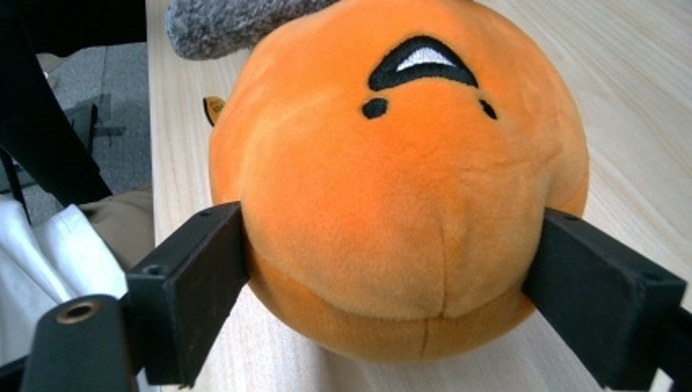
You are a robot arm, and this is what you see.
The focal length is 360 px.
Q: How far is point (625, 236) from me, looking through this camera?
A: 15.8 centimeters.
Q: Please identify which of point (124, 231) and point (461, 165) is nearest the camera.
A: Point (461, 165).
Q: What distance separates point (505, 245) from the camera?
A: 7.1 centimeters.
